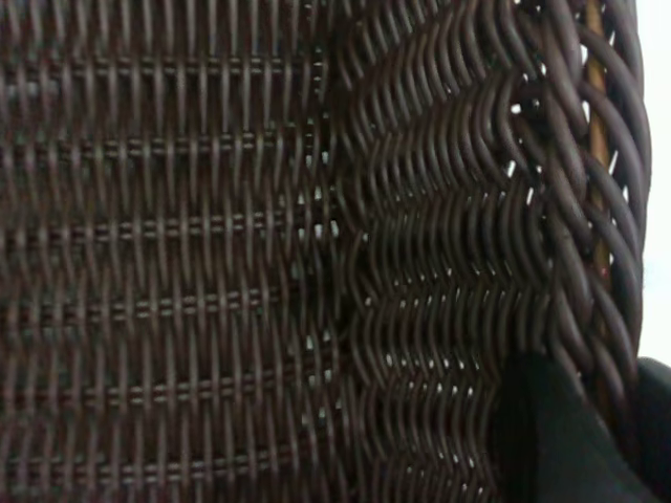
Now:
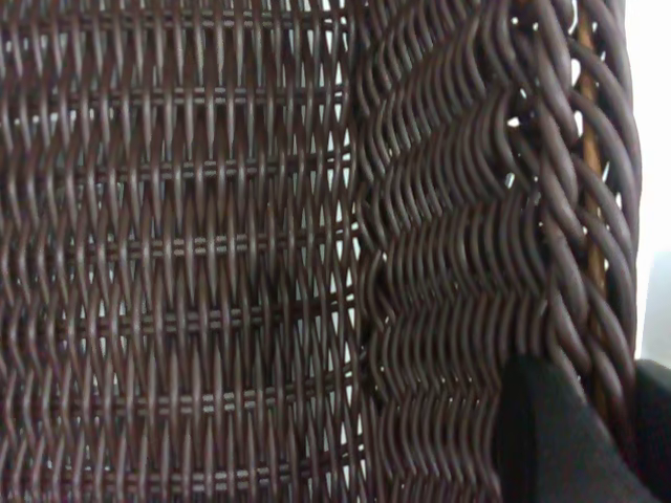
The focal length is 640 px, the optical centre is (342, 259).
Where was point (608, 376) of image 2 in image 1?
moved
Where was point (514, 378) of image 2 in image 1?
on the gripper
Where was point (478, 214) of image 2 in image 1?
moved
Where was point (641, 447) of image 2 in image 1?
on the gripper
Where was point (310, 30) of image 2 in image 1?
out of view
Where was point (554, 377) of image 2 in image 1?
on the gripper
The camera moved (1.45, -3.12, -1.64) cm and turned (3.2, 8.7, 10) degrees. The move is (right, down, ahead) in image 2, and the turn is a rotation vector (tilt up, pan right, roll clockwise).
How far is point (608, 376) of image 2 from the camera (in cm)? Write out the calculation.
Match in image 1: it moved, so can't triangulate
Depth by eye ~ 12.0 cm
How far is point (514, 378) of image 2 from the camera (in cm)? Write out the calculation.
Match in image 1: it moves with the camera, so can't triangulate
Depth by eye ~ 11.5 cm
